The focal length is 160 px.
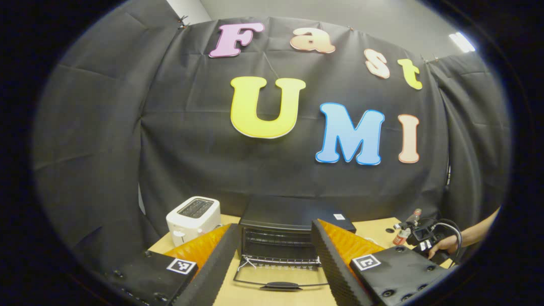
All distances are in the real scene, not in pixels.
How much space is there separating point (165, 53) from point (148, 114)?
1.509 feet

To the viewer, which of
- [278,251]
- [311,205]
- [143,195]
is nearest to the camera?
[278,251]

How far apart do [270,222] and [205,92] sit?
705mm

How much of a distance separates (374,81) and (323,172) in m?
0.64

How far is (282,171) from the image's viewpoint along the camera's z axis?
71.4 centimetres

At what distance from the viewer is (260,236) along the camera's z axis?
0.51 metres

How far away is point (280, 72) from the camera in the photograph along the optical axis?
27.71 inches

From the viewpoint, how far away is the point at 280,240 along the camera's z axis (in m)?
0.51

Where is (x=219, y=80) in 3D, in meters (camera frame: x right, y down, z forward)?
(-0.261, -0.407, 0.698)

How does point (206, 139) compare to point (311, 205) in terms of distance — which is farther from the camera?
point (206, 139)

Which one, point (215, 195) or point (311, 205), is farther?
point (215, 195)

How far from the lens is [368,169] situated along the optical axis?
697 millimetres

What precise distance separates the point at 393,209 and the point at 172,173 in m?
1.27

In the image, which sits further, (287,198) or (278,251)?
(287,198)

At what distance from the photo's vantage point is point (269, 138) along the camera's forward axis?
704 mm

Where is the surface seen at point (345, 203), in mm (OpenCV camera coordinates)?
(371, 290, 712)

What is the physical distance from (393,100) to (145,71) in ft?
4.52

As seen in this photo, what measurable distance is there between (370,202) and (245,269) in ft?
2.30

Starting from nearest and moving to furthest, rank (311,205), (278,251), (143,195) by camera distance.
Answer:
(278,251) → (311,205) → (143,195)

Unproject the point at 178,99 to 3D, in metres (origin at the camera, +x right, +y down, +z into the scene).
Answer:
(-0.472, -0.312, 0.680)

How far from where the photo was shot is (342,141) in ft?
2.31

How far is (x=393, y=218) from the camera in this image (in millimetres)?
689

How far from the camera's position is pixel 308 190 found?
716mm
